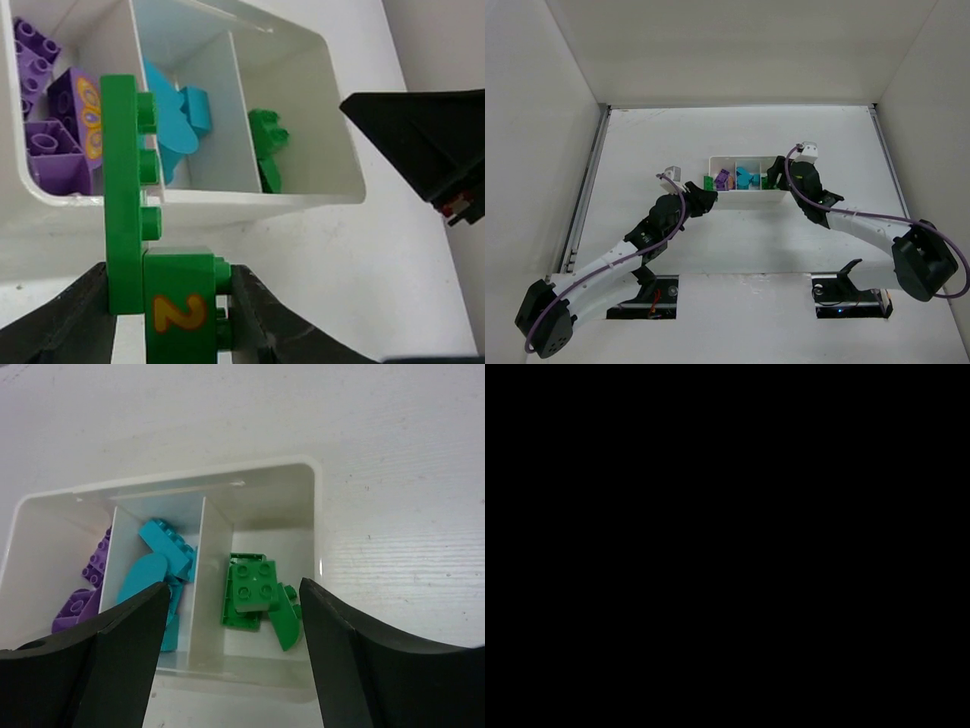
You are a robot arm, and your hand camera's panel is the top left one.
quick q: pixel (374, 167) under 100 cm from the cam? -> Yes.
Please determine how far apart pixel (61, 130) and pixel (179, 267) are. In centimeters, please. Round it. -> 17 cm.
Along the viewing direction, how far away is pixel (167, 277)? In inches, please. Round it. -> 5 in.
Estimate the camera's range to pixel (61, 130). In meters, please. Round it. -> 0.26 m.
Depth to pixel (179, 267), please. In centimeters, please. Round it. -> 13 cm.
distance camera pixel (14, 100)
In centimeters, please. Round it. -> 19 cm.
